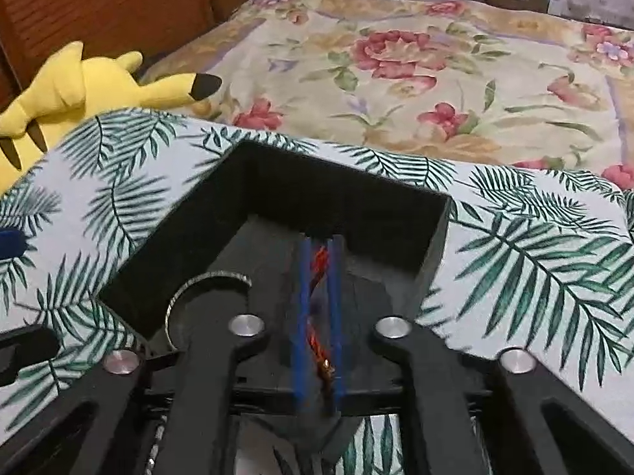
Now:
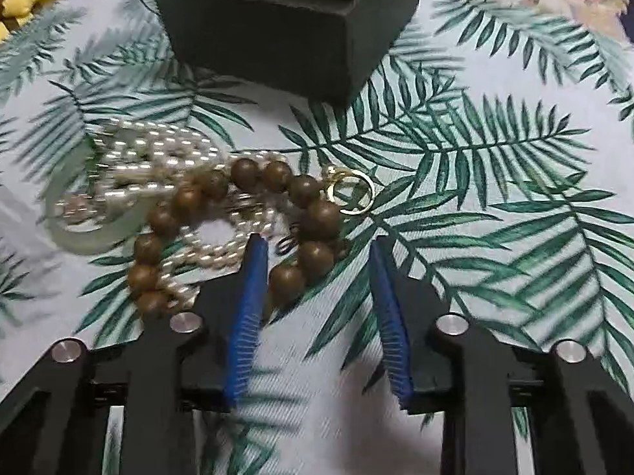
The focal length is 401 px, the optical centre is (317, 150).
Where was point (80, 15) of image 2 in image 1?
[54, 206]
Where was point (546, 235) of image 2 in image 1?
out of view
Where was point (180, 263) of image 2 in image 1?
out of view
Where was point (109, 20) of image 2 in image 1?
[81, 231]
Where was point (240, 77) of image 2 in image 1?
hidden
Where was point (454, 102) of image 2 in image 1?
hidden
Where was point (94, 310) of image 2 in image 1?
out of view
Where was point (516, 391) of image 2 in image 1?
on the gripper
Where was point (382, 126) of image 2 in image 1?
out of view
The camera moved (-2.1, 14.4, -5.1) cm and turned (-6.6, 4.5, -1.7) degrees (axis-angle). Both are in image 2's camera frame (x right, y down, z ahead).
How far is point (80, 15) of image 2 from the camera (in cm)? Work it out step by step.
In image 1: (54, 206)
Lens distortion: too large to triangulate
Depth by eye ≈ 33.3 cm
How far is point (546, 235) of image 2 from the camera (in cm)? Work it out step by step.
In image 1: out of view, so can't triangulate
Depth by eye ≈ 14.8 cm
